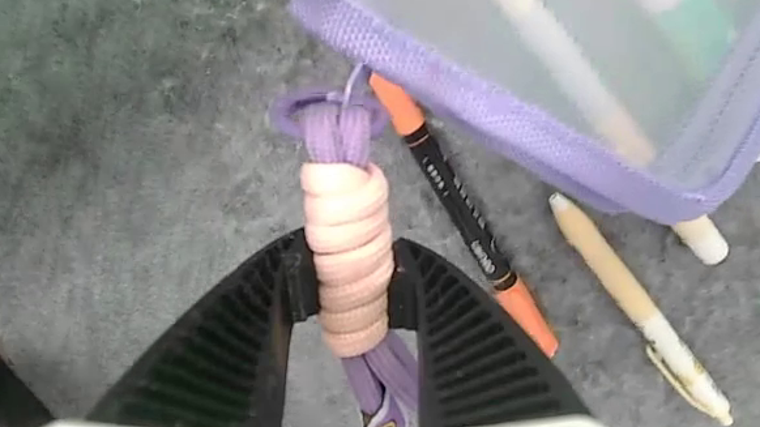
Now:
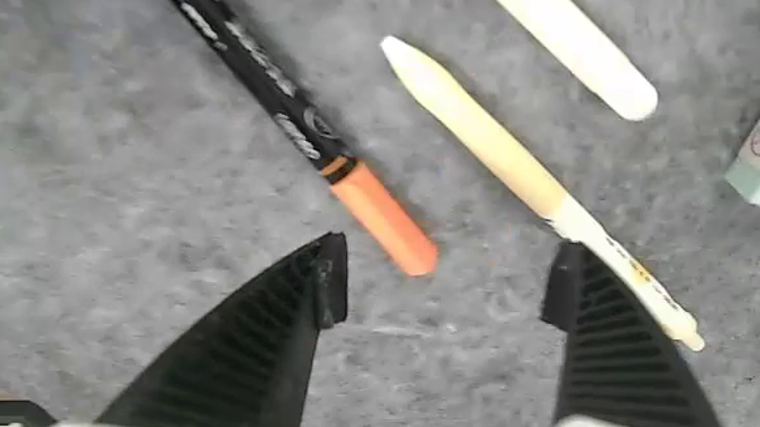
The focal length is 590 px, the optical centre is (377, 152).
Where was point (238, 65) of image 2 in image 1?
[451, 206]
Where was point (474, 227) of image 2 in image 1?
[583, 324]
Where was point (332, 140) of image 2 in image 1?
[504, 259]
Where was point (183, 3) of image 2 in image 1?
[427, 162]
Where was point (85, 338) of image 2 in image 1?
hidden
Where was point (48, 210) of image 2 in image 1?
hidden
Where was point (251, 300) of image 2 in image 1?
on the gripper
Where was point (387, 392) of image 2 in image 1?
out of view
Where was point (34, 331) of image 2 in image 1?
hidden
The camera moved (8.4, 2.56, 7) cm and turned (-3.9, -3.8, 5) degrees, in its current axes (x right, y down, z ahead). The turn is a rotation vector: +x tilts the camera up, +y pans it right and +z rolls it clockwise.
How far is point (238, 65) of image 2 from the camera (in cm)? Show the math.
In image 1: (451, 206)
Lens distortion: small
With the camera's turn undone = (451, 206) rotated by (3.9, 3.8, -5) degrees = (493, 158)
Shift in x = 493 - 238 = 255 px
Pixels from centre = 493 - 377 = 116 px
Depth = (focal length * move right - pixels from centre * move ahead) / shift = (590 * 8.4 - 116 * 7) / 255 = (4956 - 812) / 255 = 4144 / 255 = 16.3 cm
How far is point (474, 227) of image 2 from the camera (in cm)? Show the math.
In image 1: (583, 324)
Lens distortion: small
With the camera's turn undone = (583, 324) rotated by (3.9, 3.8, -5) degrees = (637, 265)
Shift in x = 637 - 474 = 163 px
Pixels from centre = 637 - 377 = 260 px
Depth = (focal length * move right - pixels from centre * move ahead) / shift = (590 * 8.4 - 260 * 7) / 163 = (4956 - 1820) / 163 = 3136 / 163 = 19.2 cm
